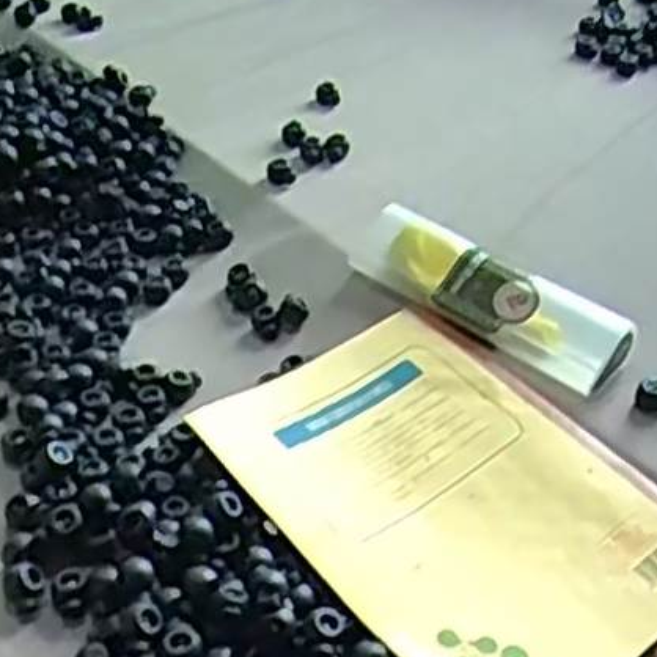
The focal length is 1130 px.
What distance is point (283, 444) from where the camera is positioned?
1.699 ft

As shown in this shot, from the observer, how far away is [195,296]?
62.5 centimetres

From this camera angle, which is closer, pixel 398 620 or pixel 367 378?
pixel 398 620

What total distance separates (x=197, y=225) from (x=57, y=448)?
19.6 cm

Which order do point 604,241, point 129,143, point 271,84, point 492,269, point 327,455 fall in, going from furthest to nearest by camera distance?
point 271,84
point 129,143
point 604,241
point 492,269
point 327,455

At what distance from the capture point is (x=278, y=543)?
477mm

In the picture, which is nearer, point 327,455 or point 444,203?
point 327,455

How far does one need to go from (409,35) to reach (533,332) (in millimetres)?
385

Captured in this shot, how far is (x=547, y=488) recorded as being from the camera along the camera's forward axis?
0.50 meters

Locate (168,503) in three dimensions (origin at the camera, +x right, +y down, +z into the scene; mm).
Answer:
(-68, 74, 493)

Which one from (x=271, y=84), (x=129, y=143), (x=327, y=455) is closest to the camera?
(x=327, y=455)

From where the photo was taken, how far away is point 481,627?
44.7 cm

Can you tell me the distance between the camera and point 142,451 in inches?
20.78

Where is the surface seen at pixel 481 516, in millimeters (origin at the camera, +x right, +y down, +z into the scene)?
(66, 81, 487)

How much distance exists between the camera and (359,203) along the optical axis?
0.67 m

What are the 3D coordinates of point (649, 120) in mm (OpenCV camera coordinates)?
(219, -142, 752)

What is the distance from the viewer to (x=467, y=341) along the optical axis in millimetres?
565

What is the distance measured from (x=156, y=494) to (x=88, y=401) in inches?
2.88

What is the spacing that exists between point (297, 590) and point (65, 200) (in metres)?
0.31

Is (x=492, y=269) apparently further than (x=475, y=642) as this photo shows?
Yes

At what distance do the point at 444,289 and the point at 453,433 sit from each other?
90mm

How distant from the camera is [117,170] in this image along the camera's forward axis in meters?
0.69

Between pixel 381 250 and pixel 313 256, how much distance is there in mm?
42
